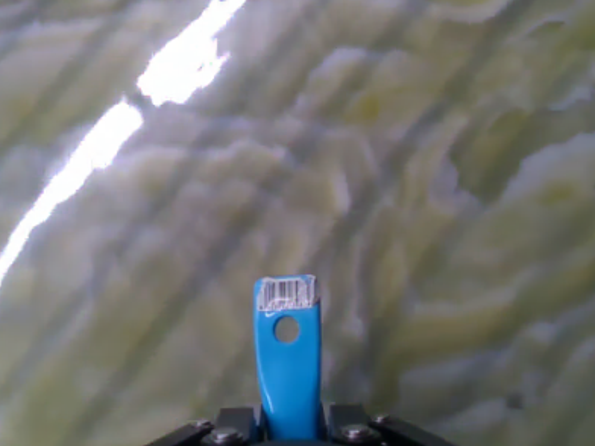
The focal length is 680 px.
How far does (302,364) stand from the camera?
0.153 meters

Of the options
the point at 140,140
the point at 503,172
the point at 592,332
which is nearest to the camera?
the point at 592,332

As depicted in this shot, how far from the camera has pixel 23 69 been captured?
1.133ft

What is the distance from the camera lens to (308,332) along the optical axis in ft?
0.511

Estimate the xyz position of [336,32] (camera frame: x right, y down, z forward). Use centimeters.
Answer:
(1.8, -9.0, 32.6)

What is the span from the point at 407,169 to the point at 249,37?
101mm

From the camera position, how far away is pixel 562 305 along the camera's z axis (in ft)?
0.924

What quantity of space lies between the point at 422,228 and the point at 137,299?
5.15 inches

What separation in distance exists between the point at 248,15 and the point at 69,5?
9.3cm

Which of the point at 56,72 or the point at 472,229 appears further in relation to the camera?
the point at 56,72

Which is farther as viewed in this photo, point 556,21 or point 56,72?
point 56,72

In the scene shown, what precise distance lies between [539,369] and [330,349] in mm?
85

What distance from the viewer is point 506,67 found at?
31.0 centimetres

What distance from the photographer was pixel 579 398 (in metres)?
0.272

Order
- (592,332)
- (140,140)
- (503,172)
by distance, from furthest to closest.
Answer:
1. (140,140)
2. (503,172)
3. (592,332)

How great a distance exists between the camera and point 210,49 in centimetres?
33.4

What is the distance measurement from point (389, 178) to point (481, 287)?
0.204 ft

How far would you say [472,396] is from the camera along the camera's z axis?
0.278 meters

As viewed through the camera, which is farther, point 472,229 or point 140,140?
point 140,140

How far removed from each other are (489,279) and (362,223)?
59 mm

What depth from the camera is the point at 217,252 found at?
0.308 m

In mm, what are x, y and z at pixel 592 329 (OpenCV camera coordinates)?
(120, 43, 278)

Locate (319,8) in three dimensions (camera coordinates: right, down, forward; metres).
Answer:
(0.011, -0.103, 0.330)
